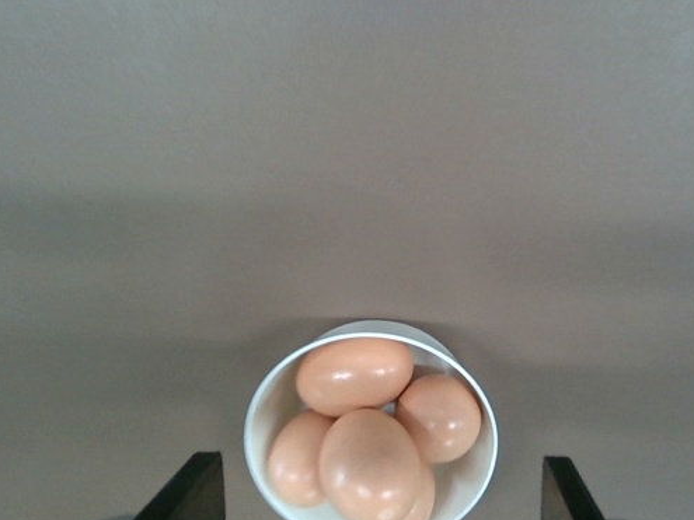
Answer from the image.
(1) Can you tell me whether moving the gripper 25 cm forward would leave its fingertips short of the bowl seen at (470, 473)?
A: Yes
B: No
Solution: B
(2) Can you tell me which way the gripper should slide sideways to line up with the eggs?
A: left
B: right
Solution: A
(3) Please indicate whether the bowl seen at (470, 473) is to the left or right of the robot's gripper in the image.
A: left
B: right
Solution: B
